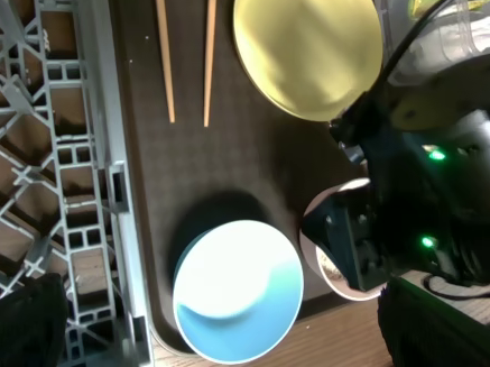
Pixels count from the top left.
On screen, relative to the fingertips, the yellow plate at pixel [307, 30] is higher.
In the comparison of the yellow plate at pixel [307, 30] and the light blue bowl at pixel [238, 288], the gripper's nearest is the light blue bowl.
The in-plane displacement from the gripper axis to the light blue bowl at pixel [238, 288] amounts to 1.3 cm to the right and 18.9 cm down.
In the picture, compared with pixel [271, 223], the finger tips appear lower.
